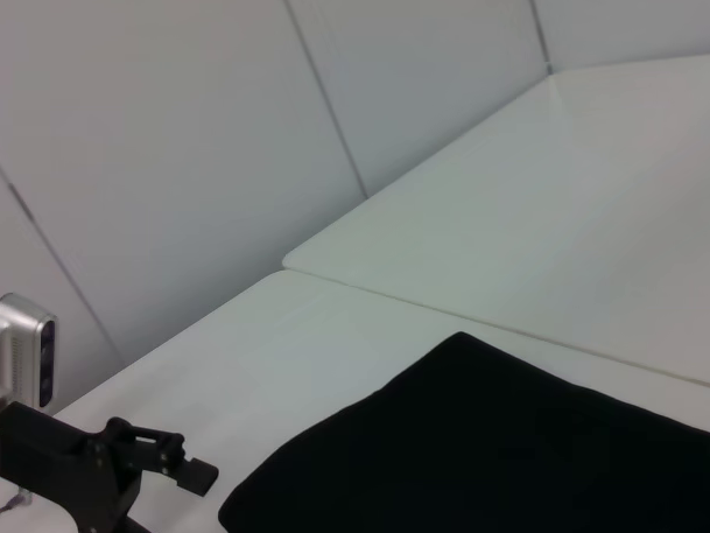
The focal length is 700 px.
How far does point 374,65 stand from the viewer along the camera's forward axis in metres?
0.944

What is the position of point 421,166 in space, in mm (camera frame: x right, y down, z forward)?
(94, -141, 994)

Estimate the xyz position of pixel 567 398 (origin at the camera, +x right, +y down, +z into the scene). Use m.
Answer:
(0.140, 0.087, 0.467)

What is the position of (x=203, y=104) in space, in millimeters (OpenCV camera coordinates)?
(-180, -193, 845)

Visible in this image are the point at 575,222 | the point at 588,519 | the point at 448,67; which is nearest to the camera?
the point at 588,519

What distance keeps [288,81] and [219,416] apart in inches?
17.80

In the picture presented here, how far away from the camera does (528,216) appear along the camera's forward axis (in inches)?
28.50

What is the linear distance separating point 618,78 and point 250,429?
27.44 inches

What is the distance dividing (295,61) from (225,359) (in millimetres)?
394

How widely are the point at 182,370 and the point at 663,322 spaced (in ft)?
1.531

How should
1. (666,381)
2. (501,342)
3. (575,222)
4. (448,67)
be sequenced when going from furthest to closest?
1. (448,67)
2. (575,222)
3. (501,342)
4. (666,381)

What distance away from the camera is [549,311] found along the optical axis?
56.4 centimetres

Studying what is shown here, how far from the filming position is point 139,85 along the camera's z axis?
804mm

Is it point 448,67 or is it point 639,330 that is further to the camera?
point 448,67

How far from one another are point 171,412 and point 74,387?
240 mm

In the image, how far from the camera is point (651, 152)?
2.420 ft

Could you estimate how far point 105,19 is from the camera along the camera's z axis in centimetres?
77.0

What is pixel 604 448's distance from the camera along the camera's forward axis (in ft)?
1.375

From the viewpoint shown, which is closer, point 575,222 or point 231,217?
point 575,222

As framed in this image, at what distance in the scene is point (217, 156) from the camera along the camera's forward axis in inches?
34.20

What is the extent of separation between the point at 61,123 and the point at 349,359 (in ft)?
1.388

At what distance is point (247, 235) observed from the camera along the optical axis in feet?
2.999

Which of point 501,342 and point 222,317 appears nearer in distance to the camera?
point 501,342
